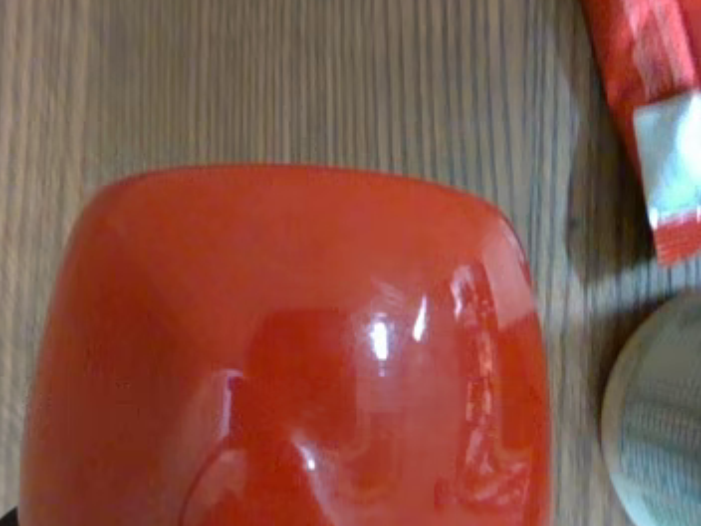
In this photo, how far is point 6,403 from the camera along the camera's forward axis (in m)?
0.147

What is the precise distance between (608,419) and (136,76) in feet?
0.446

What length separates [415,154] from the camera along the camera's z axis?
0.516 ft

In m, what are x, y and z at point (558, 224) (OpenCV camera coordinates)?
(0.048, -0.009, 0.158)

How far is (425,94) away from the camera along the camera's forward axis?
0.159 meters

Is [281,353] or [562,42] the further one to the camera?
[562,42]

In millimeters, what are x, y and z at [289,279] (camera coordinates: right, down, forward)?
(-6, 2, 63)

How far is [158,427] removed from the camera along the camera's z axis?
5.9cm

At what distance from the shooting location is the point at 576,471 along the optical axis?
0.502 ft

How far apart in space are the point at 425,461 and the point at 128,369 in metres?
0.031

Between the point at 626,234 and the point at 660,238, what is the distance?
0.038 ft

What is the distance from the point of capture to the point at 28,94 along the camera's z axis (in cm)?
15.4

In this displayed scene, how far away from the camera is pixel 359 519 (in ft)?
0.196

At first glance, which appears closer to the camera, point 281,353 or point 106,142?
point 281,353

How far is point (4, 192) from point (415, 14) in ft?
0.359

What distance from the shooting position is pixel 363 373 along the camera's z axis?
0.063 metres

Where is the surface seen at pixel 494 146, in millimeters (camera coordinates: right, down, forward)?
(33, -27, 158)

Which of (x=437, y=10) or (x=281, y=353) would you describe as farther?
(x=437, y=10)

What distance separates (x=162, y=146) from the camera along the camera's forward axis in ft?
0.505

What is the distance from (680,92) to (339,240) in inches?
4.39
